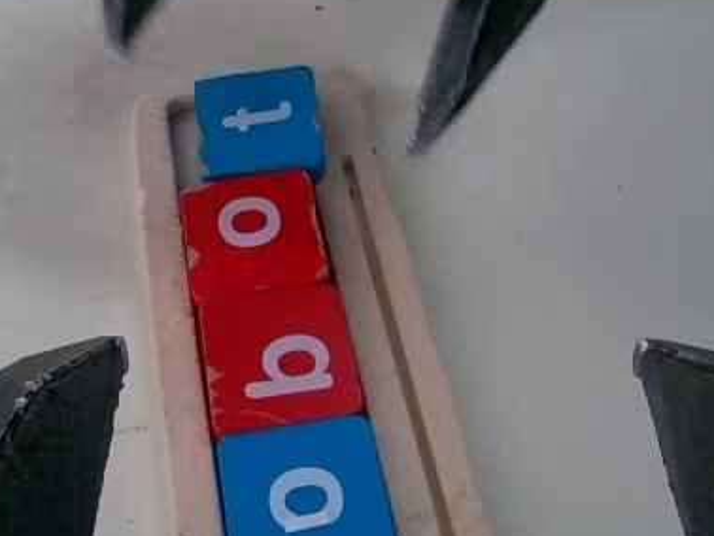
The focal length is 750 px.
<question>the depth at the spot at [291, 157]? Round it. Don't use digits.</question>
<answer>eighteen centimetres</answer>
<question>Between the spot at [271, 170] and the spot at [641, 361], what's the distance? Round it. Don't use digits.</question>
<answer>ten centimetres</answer>
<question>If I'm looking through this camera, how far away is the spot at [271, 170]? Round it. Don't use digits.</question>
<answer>eighteen centimetres</answer>
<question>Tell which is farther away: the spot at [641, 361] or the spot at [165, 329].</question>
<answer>the spot at [165, 329]</answer>
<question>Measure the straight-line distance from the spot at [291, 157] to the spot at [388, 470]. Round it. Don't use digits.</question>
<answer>eight centimetres</answer>
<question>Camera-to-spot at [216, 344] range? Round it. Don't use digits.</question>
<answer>sixteen centimetres</answer>
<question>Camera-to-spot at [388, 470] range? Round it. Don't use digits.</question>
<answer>fifteen centimetres</answer>
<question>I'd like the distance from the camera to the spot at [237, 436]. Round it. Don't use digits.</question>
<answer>fifteen centimetres</answer>
